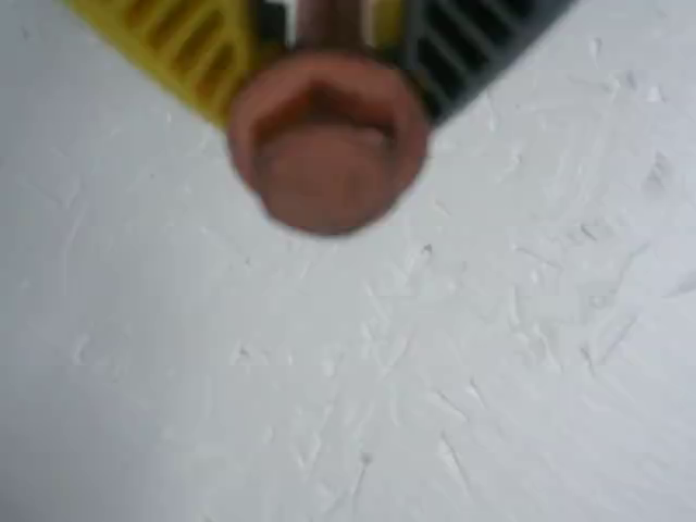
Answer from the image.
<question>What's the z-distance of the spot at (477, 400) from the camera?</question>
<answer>Roughly 10.3 inches.</answer>
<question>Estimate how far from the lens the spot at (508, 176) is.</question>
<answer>Roughly 10.2 inches.</answer>
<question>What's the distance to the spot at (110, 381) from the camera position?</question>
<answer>Roughly 10.5 inches.</answer>
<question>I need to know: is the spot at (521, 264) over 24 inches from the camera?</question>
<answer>No.</answer>
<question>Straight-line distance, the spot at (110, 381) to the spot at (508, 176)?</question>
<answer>Roughly 9.4 inches.</answer>
